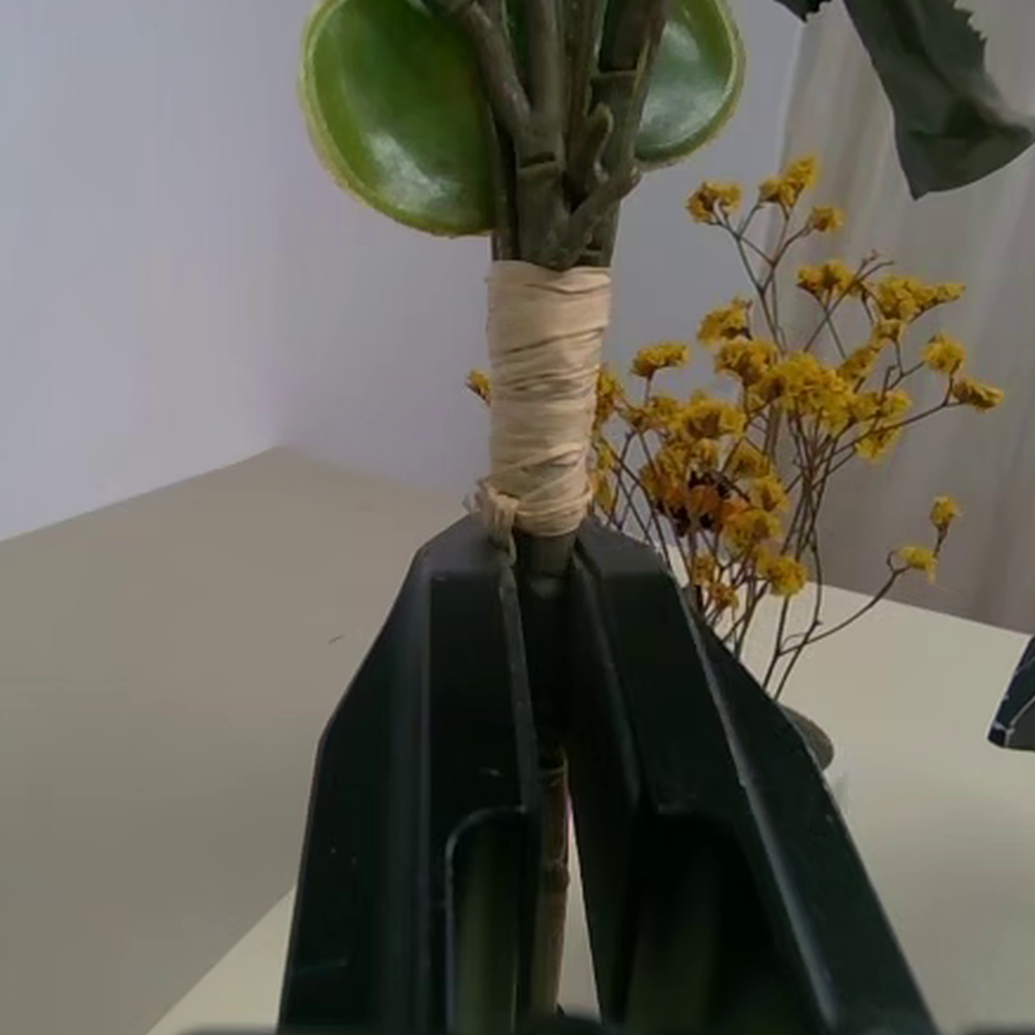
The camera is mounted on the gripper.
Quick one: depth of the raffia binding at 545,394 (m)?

0.087 m

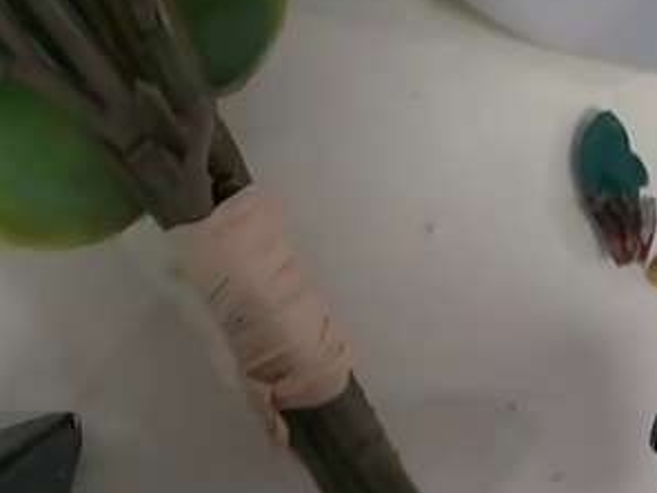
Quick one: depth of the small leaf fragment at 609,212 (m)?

0.130 m

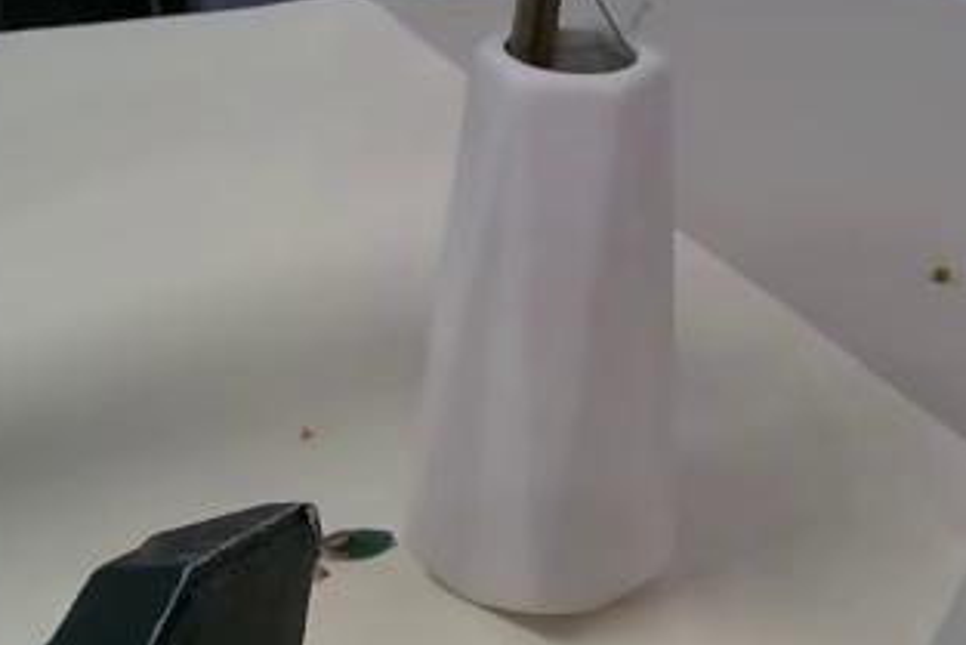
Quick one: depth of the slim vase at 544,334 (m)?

0.301 m

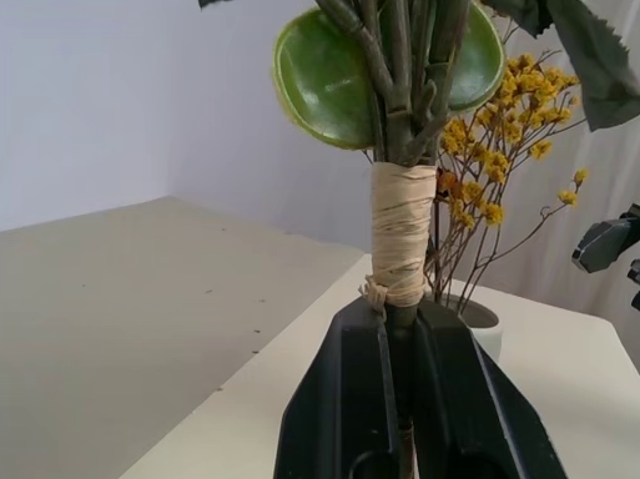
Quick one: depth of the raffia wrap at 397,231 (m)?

0.088 m

